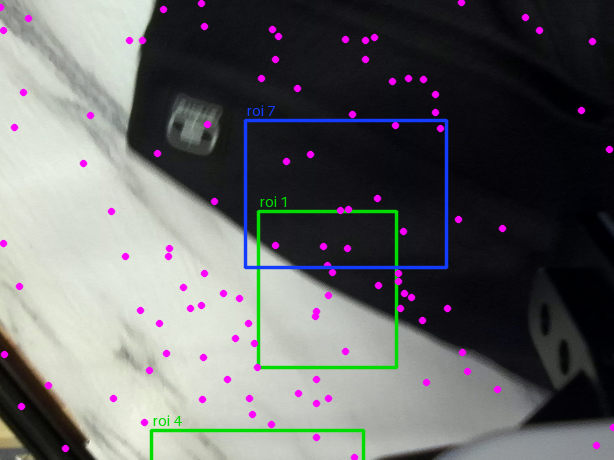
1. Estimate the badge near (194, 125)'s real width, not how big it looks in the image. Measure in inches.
0.7 inches
